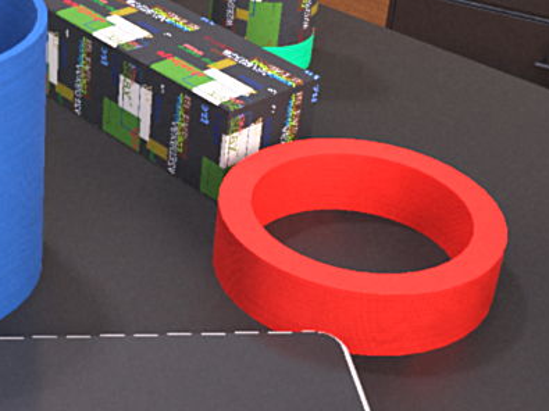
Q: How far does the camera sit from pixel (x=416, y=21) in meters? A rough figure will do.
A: 2.15
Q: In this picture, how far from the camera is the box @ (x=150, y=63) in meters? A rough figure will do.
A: 0.50
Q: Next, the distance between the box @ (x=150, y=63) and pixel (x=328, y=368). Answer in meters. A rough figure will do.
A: 0.15
